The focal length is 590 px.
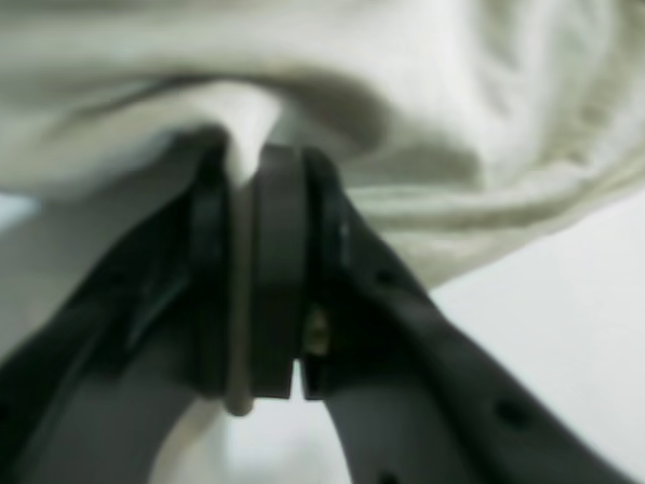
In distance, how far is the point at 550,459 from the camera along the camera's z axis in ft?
0.20

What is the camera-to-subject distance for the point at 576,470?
5.9 cm

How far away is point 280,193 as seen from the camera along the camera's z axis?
0.10 m

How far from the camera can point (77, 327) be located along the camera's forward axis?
7.0cm

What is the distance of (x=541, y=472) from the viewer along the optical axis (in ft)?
0.19

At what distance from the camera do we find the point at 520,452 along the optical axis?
0.06m
